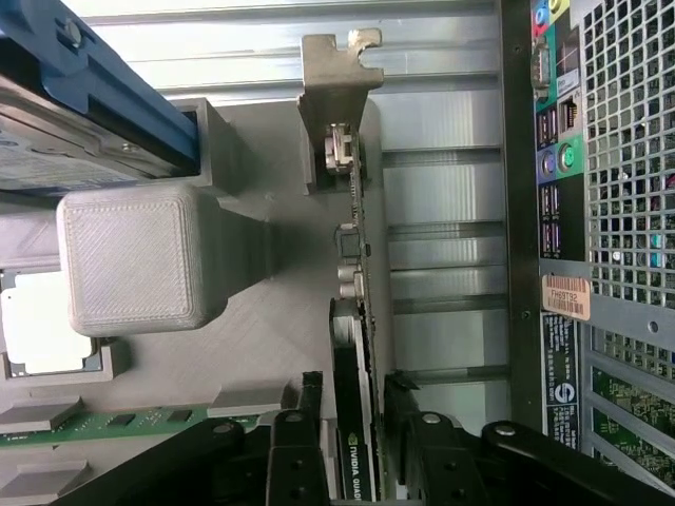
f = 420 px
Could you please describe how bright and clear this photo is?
Well lit, slightly soft
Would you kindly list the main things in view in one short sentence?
There is a graphics card between black gripper fingers, a computer case with ports, a green circuit board, a blue-framed drive and a grey rounded block.
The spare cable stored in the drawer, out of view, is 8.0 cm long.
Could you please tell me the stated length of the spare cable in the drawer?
8.0 cm
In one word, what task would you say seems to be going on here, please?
Assembly
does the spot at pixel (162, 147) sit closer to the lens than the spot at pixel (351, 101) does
no
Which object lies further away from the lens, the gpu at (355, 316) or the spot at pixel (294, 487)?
the gpu at (355, 316)
